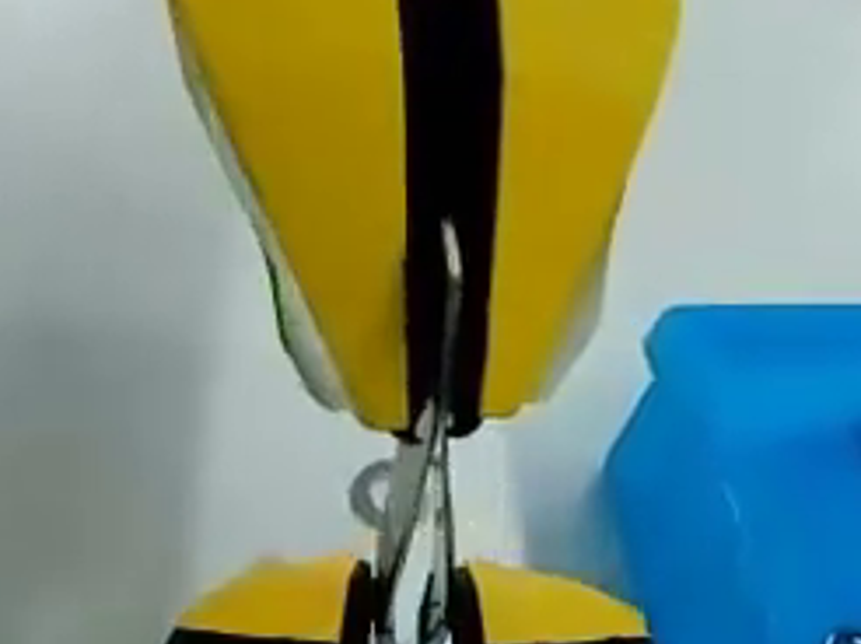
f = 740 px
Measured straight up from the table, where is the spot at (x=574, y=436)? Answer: About 0.0 in.
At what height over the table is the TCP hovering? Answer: About 1.3 in.
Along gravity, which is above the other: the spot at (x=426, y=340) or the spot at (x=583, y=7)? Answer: The spot at (x=583, y=7).
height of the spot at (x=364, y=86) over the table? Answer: About 5.0 in.
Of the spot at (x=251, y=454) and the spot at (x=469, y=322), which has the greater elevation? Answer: The spot at (x=469, y=322).
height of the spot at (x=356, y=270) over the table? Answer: About 4.5 in.
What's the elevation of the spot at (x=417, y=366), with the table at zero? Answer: About 4.1 in.
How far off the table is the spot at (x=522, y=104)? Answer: About 5.0 in.
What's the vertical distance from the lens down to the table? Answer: About 6.3 in.
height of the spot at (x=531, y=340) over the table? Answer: About 4.3 in.
